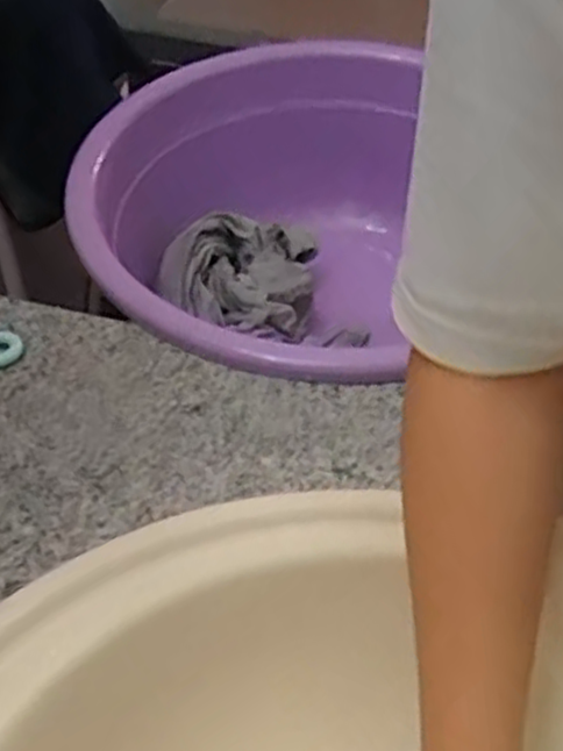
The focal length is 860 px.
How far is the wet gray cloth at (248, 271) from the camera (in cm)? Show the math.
Opposite edges: (154, 287), (369, 333)
Real span ≈ 20.1 cm
Apparent span = sqrt((369 - 154)^2 + (333 - 287)^2) = 220 px
Distance from the camera = focal length * real span / apparent span = 860 * 20.1 / 220 = 78.6 cm
